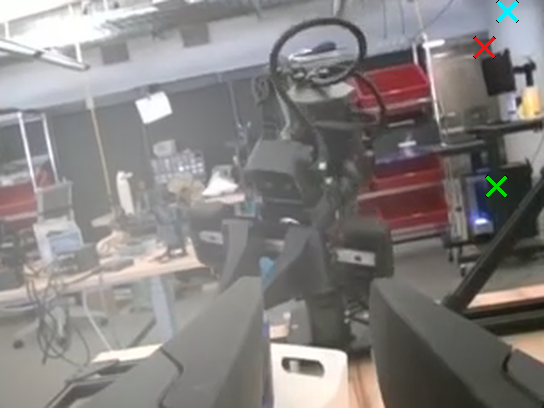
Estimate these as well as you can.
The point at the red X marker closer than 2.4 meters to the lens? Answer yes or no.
no
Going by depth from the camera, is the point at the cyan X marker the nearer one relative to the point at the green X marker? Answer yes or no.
no
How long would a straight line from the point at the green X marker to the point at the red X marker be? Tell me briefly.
approx 1.32 meters
